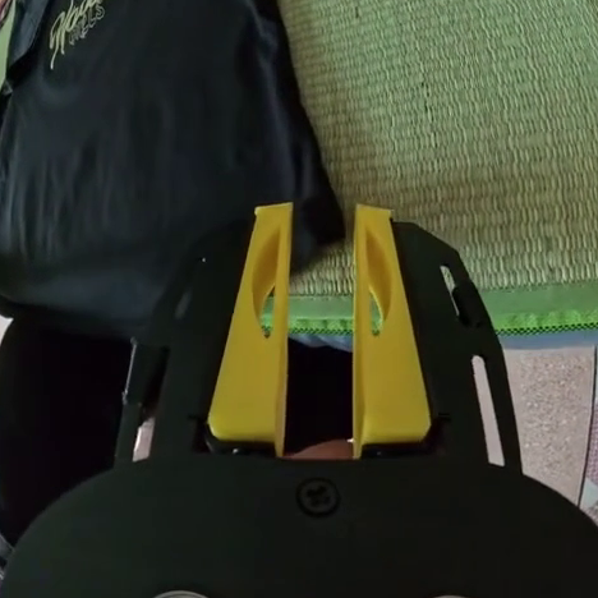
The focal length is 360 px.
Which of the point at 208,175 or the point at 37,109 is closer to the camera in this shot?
the point at 208,175

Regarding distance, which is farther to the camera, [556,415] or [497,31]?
[556,415]

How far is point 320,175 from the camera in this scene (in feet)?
0.79

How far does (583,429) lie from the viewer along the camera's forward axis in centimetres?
72.7

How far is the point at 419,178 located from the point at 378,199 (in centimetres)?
3.1

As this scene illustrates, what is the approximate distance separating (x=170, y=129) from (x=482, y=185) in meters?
0.27

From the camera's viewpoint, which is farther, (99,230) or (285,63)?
(99,230)

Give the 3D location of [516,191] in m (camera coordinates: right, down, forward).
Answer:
(0.134, -0.061, 0.186)

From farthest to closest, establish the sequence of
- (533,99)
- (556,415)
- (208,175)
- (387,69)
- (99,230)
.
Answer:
(556,415)
(99,230)
(208,175)
(387,69)
(533,99)

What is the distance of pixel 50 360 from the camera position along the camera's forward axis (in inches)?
18.46

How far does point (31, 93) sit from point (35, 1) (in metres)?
0.24

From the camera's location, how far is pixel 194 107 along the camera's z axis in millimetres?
277

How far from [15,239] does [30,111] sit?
20.7 centimetres

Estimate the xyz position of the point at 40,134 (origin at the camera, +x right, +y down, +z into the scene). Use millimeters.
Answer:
(-393, -219, 416)

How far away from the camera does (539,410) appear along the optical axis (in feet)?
2.58

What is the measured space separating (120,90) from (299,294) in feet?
1.00

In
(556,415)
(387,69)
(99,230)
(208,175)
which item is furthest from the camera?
(556,415)

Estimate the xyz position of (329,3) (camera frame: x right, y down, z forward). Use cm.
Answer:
(2.2, -24.0, 22.6)

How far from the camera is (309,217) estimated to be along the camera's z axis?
24.2 cm

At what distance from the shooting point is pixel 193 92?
0.904ft

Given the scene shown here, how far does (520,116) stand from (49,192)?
1.757 feet

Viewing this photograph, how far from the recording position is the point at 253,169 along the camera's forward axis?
0.26 m

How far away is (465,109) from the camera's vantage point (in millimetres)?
194
